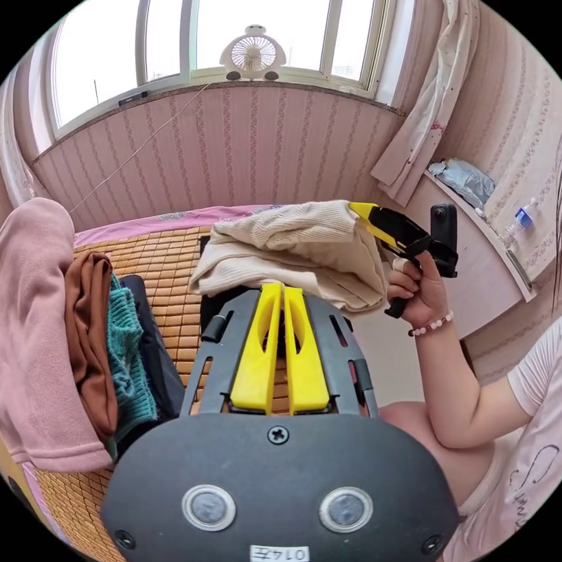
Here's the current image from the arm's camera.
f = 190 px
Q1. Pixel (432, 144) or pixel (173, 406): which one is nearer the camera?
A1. pixel (173, 406)

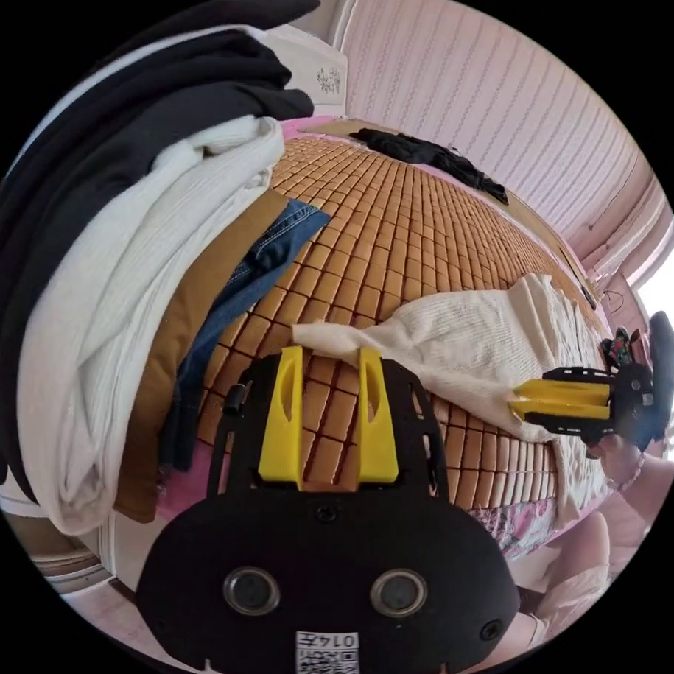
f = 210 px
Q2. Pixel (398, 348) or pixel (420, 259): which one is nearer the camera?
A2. pixel (398, 348)

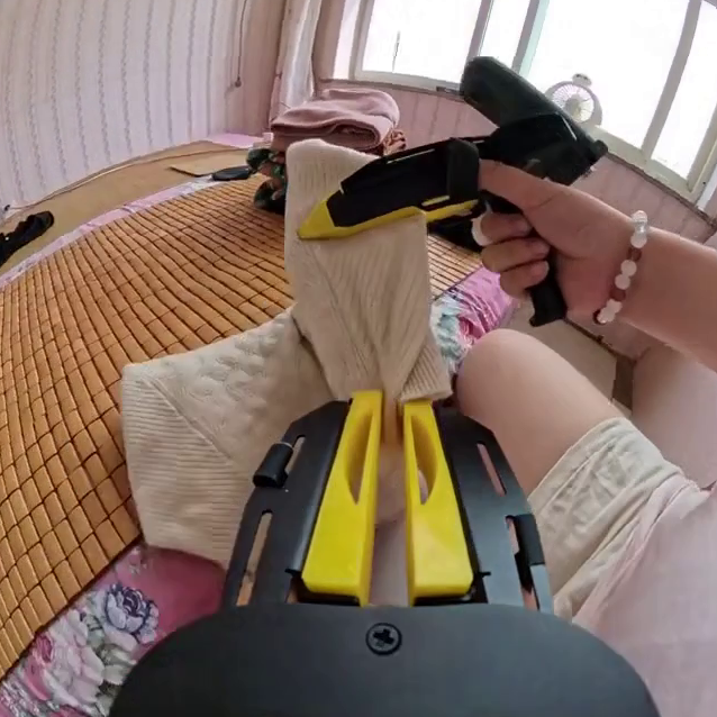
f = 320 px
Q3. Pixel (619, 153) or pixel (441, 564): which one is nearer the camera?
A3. pixel (441, 564)

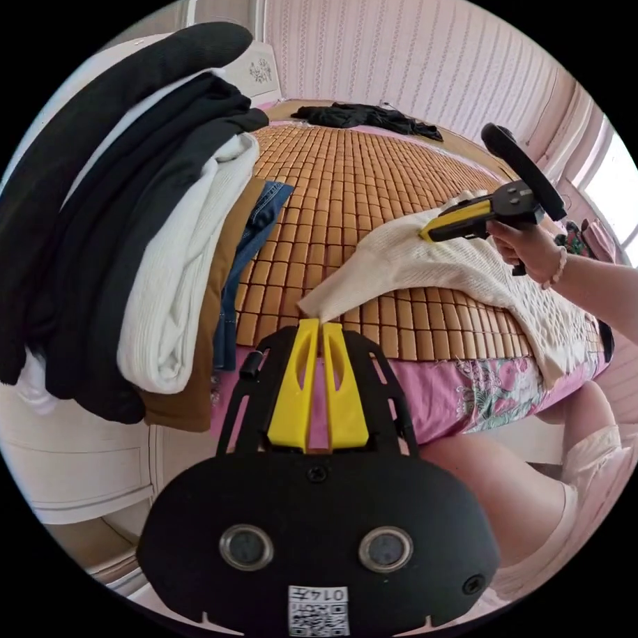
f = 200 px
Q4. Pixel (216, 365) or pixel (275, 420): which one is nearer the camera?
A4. pixel (275, 420)

